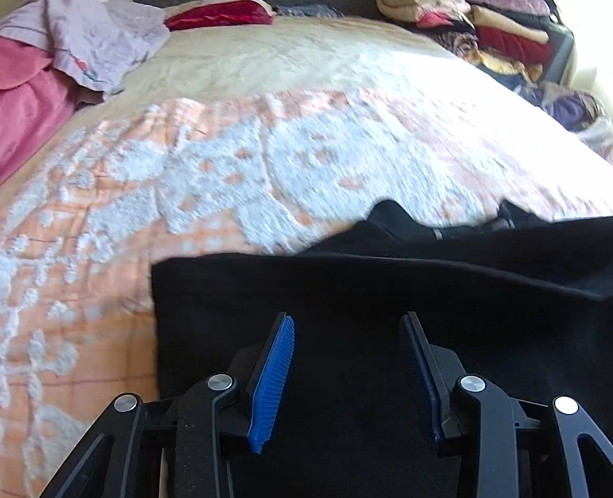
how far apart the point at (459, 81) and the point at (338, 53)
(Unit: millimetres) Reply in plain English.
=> A string stretched from the point at (459, 81) to the point at (338, 53) would measure 302 millimetres.
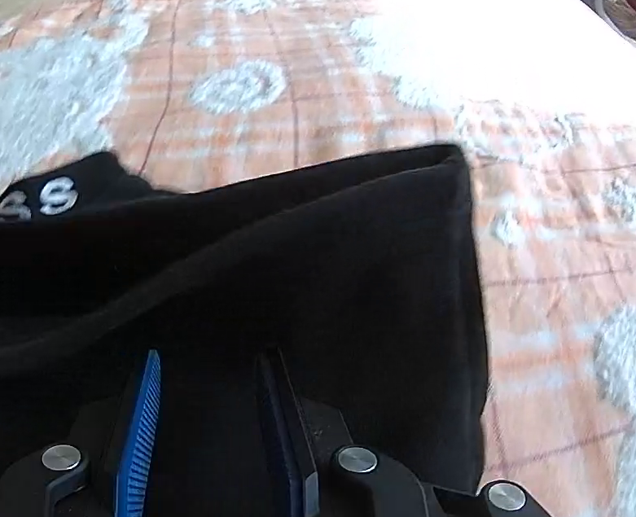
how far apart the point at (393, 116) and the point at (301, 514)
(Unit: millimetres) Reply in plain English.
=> A string stretched from the point at (393, 116) to the point at (301, 514) would measure 252 millimetres.
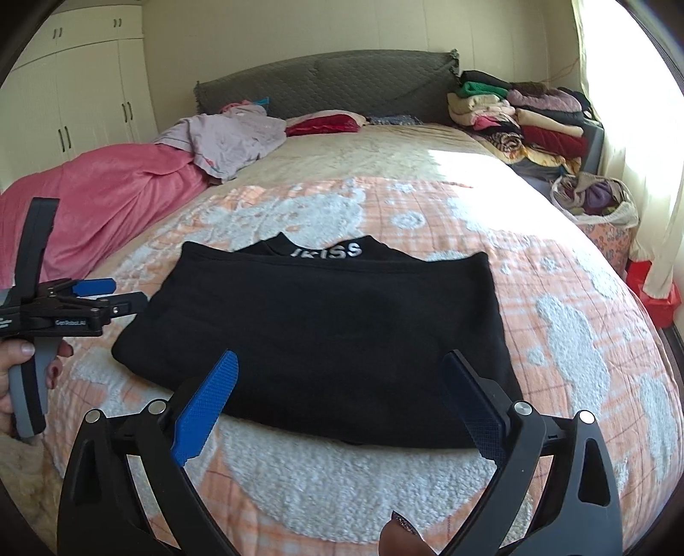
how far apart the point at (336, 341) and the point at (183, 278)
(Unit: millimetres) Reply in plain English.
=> A string stretched from the point at (336, 341) to the point at (183, 278) would measure 231 millimetres.
